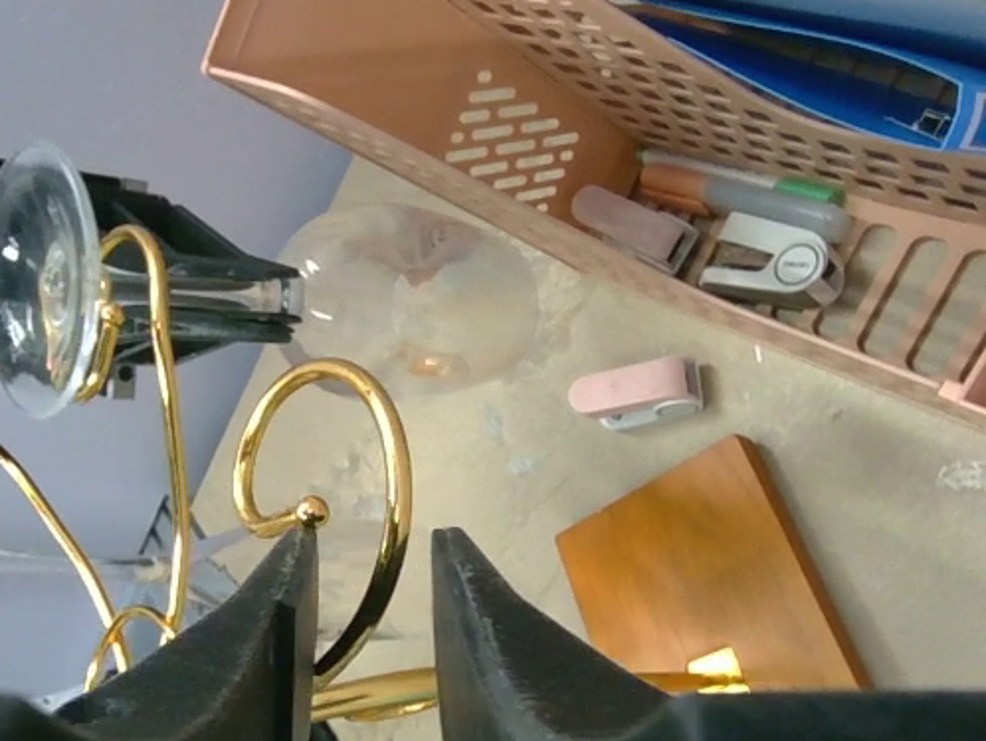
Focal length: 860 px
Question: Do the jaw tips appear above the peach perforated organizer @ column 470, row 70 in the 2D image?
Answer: No

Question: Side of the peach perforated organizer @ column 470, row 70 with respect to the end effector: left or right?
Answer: Right

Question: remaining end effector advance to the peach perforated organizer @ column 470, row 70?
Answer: Around 13.0 inches

